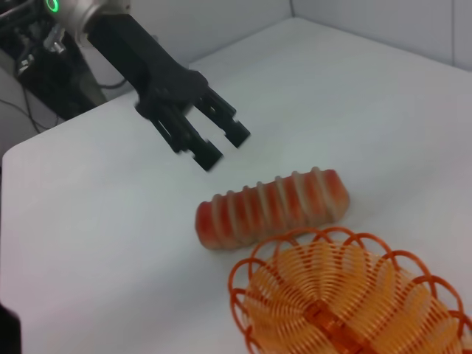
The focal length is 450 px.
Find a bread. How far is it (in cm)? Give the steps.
Pixel: (273, 207)
Opposite edges: (195, 229), (346, 188)
Size in pixels = √((346 - 195)² + (229 - 188)²) = 156 px
Physical size ≈ 16.4 cm
Depth = focal length · physical size / size in pixels = 450 · 16.4 / 156 = 47.3 cm
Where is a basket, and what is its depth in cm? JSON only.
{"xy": [346, 302], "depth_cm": 38.2}
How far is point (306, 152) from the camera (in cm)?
59.4
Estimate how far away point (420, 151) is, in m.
0.523
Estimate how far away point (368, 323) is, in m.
0.363
